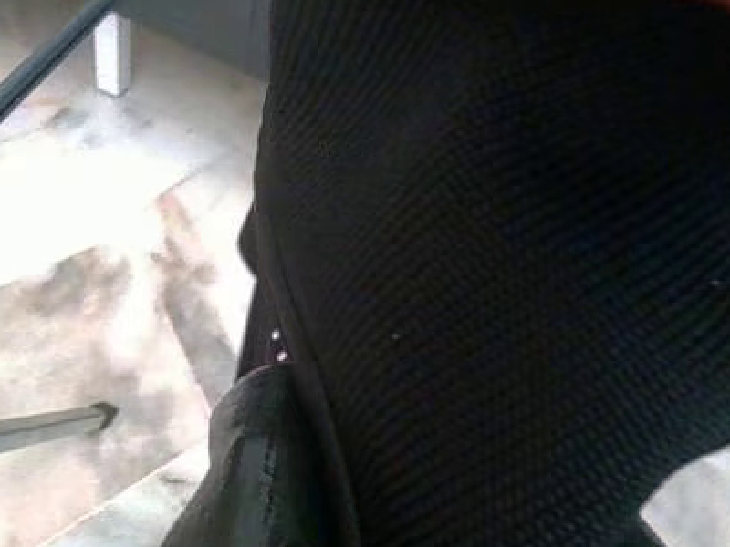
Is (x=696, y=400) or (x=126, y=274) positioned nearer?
(x=696, y=400)

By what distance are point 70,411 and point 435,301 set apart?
0.73m

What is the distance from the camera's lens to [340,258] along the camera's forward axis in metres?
0.07

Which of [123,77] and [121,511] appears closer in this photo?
[121,511]

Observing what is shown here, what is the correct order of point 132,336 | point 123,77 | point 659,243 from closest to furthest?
point 659,243
point 132,336
point 123,77

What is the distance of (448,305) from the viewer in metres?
0.06

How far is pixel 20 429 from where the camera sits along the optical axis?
610mm

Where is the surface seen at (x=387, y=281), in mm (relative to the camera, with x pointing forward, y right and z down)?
(65, 2, 1)

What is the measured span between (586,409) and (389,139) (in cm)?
3.0

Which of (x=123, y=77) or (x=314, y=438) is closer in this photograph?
(x=314, y=438)

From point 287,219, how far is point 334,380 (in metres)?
0.02

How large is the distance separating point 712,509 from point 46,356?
32.81 inches

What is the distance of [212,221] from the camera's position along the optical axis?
39.19 inches

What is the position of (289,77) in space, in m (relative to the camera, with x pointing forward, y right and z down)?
(0.082, -0.009, -0.021)

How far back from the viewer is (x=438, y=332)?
0.06m

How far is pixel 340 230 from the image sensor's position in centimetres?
7.1

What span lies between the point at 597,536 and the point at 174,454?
782 mm

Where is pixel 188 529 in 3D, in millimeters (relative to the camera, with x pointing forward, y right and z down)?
(66, -16, 24)

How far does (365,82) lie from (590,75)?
0.02 meters

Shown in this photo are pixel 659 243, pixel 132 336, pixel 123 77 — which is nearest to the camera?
pixel 659 243

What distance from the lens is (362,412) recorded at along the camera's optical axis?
6.4 centimetres

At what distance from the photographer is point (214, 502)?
6.6 cm

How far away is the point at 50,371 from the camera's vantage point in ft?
2.63
